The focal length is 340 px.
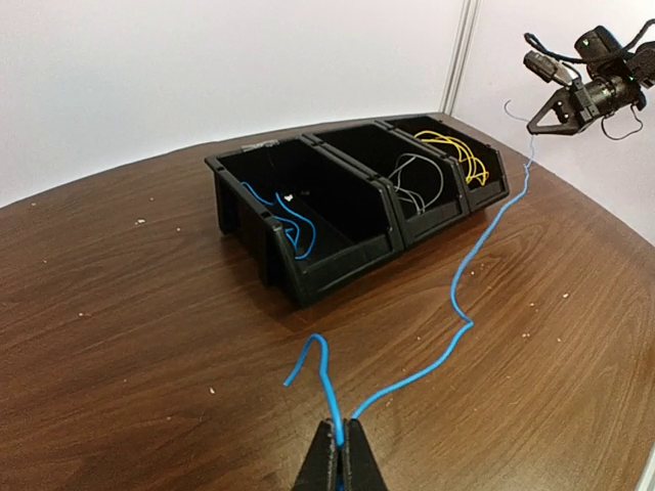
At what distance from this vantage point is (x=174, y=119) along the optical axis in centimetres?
49.6

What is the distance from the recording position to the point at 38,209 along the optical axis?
35.7cm

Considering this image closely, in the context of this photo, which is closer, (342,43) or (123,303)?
(123,303)

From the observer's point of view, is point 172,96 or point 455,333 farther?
point 172,96

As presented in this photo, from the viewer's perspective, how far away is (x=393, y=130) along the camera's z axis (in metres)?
0.429

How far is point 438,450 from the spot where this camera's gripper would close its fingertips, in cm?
16.0

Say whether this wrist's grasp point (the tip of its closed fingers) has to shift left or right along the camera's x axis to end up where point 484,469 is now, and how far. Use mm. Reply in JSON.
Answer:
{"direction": "right", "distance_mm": 105}

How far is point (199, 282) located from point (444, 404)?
23.7cm

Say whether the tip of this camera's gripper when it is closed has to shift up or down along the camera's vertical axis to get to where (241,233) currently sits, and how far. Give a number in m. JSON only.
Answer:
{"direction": "up", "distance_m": 0.075}

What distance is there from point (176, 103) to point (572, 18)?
79.3 centimetres

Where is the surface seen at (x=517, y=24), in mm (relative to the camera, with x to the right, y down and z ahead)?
(416, -533, 592)

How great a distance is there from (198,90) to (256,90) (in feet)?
0.350

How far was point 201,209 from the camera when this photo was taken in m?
0.387

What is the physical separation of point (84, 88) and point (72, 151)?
0.340ft

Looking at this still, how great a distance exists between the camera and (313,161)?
0.367 meters

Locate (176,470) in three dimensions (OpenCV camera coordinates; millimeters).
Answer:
(-104, 139, 178)

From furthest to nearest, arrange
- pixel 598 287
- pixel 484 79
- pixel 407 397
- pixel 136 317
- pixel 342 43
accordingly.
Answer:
pixel 484 79
pixel 342 43
pixel 598 287
pixel 136 317
pixel 407 397

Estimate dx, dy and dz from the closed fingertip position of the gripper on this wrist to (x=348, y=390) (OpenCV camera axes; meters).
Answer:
(0.008, 0.046, 0.148)

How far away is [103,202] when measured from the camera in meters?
0.382

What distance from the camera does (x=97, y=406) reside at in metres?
0.196

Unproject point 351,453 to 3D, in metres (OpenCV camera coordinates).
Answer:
(0.004, 0.047, 0.072)

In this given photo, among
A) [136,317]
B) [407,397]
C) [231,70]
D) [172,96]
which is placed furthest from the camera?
[231,70]

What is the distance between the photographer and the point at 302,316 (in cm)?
28.9

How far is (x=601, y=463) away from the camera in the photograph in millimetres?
192

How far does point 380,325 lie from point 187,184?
314 mm

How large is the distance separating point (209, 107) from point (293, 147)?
0.831 ft
